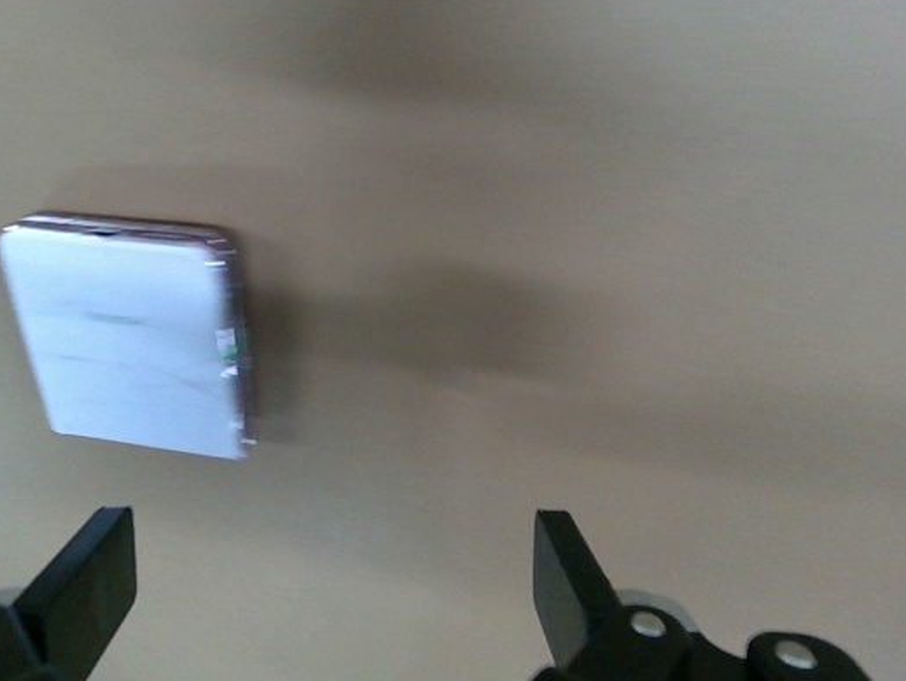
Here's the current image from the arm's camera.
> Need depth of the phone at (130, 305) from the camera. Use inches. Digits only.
8.3
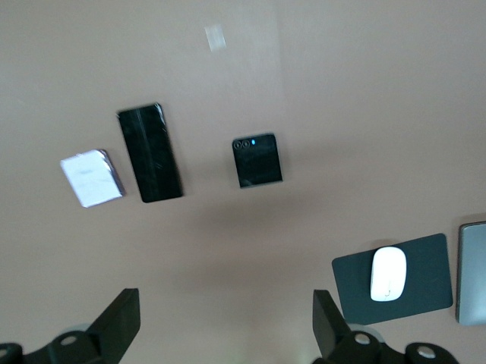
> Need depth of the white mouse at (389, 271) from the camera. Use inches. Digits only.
20.3
